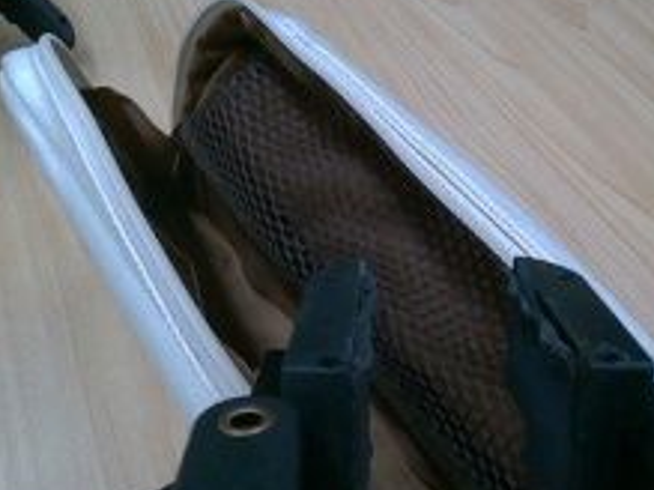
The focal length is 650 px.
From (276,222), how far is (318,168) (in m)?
0.020

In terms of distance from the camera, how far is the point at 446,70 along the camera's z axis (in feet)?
1.125

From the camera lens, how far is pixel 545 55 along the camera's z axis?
0.356 m

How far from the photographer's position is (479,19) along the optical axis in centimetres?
37.5

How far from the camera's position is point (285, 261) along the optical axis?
7.45 inches

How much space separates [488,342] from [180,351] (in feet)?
0.244

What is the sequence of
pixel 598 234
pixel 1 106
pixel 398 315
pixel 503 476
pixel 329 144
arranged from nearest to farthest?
pixel 503 476, pixel 398 315, pixel 329 144, pixel 598 234, pixel 1 106

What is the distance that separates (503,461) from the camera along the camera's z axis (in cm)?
14.1

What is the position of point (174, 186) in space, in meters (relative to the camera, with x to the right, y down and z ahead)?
(-0.056, -0.021, 0.248)

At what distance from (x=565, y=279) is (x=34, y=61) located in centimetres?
14.0

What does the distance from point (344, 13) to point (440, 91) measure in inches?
3.18

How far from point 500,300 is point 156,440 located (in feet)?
0.401

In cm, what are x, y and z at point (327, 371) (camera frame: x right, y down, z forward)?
(0.0, 1.4, 7.1)

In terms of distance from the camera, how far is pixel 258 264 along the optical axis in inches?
9.01

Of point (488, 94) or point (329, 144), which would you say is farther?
point (488, 94)

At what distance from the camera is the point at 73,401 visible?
221mm

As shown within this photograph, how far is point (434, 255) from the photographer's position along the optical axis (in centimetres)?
17.1

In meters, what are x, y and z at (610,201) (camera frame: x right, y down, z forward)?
(0.131, -0.020, 0.289)

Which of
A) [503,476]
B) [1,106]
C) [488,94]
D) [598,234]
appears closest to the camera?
[503,476]

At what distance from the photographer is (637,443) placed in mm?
70

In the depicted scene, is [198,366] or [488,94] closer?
[198,366]

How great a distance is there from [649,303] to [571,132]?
10.2cm

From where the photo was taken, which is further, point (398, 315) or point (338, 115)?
point (338, 115)
